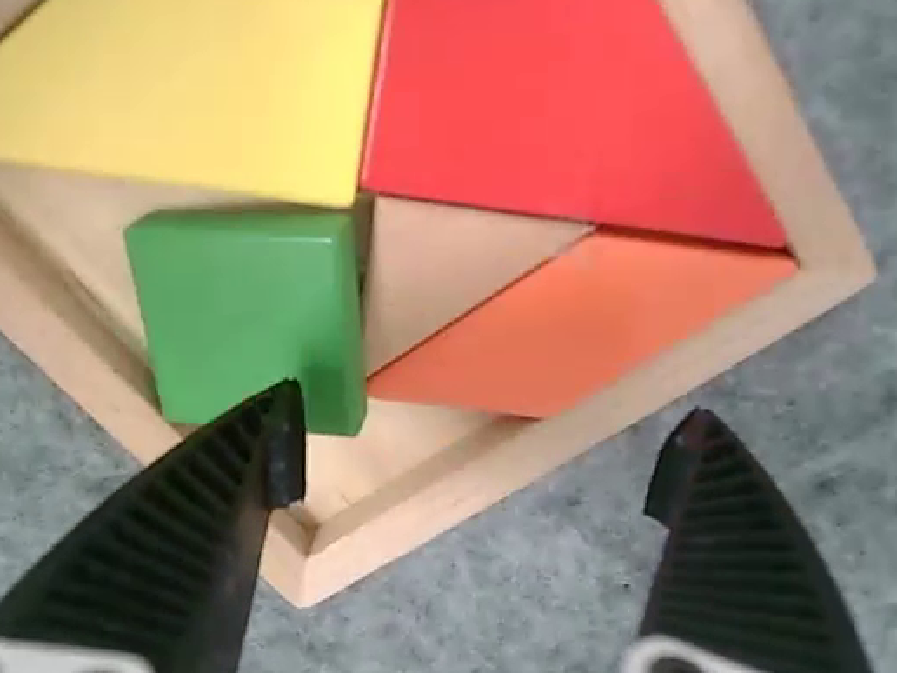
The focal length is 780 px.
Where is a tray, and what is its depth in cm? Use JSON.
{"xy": [579, 416], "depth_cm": 14.1}
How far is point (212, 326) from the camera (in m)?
0.130
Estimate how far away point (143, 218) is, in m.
0.131
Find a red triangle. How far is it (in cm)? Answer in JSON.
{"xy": [544, 40], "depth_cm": 11.7}
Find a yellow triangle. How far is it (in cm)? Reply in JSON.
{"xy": [199, 40], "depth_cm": 11.7}
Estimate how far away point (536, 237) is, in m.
0.130
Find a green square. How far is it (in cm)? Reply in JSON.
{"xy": [252, 310], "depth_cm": 12.8}
